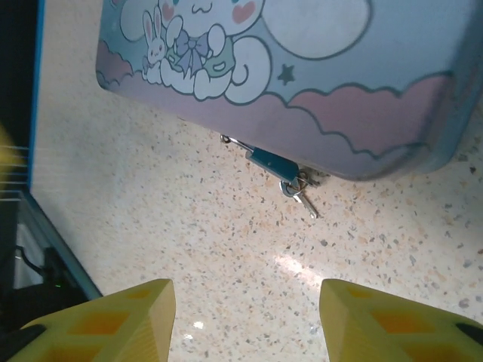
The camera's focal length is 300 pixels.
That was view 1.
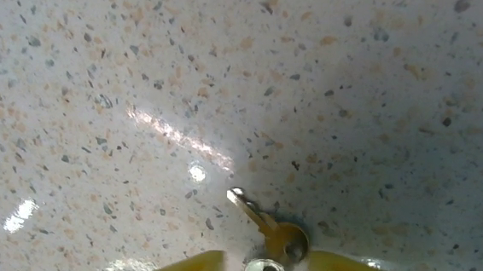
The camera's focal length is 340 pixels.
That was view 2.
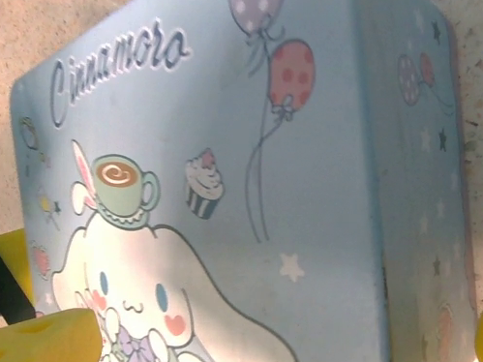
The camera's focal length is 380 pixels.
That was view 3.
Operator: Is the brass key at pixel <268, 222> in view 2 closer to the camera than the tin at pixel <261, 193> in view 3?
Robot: No.
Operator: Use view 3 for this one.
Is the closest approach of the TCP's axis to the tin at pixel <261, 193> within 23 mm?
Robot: No.
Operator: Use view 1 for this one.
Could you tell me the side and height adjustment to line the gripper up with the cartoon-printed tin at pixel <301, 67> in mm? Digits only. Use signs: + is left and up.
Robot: (-15, +65)
